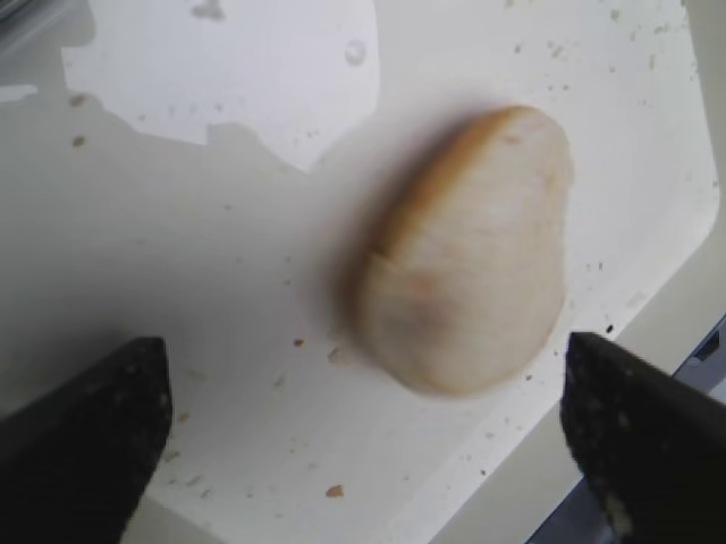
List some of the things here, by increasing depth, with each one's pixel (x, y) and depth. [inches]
1. white tray: [201, 180], 5.0 in
2. brown crumb: [336, 357], 6.5 in
3. brown crumb: [337, 491], 7.3 in

